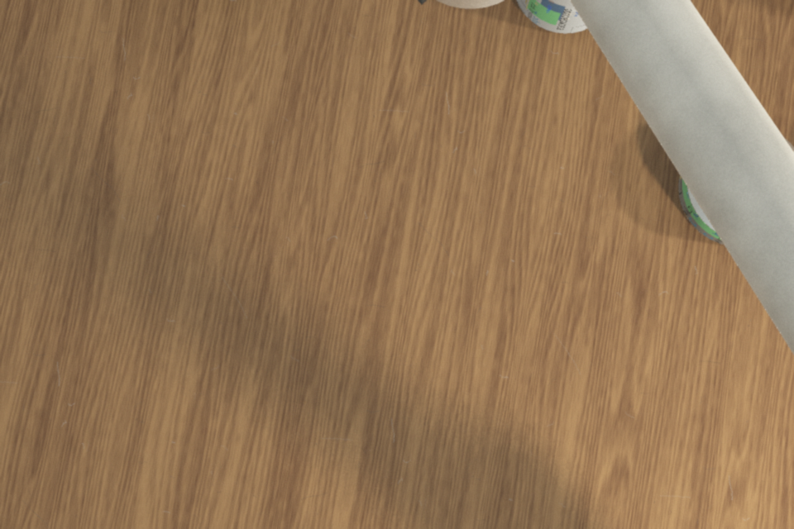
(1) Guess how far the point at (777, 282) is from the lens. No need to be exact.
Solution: 45 cm
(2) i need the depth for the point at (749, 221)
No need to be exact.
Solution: 46 cm
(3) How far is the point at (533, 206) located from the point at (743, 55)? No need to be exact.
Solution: 19 cm
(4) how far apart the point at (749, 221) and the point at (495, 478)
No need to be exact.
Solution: 47 cm
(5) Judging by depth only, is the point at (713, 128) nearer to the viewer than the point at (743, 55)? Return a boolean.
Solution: True
